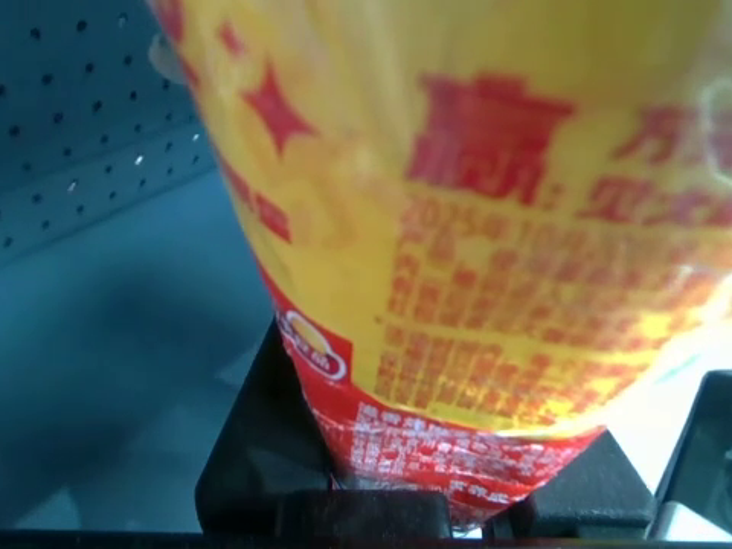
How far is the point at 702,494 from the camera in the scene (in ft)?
1.30

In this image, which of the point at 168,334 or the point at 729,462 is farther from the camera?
the point at 729,462

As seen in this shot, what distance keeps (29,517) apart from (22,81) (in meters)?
0.22

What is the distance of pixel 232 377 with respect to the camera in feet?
1.00

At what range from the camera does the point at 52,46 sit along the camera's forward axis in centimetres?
26.1

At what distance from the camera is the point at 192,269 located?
355 millimetres

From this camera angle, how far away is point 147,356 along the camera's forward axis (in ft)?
0.99

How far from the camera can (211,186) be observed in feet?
1.36

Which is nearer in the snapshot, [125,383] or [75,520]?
[75,520]

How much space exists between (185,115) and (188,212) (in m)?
0.07

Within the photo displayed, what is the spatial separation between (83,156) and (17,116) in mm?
51

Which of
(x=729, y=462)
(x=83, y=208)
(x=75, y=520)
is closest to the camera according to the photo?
(x=75, y=520)

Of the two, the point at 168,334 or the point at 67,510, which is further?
the point at 168,334

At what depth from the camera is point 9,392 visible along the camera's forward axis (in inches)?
10.54

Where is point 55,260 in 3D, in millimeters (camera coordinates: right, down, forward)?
(-212, -10, 331)

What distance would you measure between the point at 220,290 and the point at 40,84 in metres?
0.16

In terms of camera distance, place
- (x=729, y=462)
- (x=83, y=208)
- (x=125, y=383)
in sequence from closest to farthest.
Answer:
(x=125, y=383) < (x=83, y=208) < (x=729, y=462)

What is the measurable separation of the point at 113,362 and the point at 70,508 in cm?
8.4

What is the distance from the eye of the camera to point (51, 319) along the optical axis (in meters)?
0.30

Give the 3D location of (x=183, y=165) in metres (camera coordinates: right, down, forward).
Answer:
(-0.146, -0.087, 0.395)

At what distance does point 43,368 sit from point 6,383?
0.02 metres

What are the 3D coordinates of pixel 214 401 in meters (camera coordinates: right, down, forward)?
(-0.090, 0.076, 0.292)

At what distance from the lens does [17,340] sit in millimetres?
288
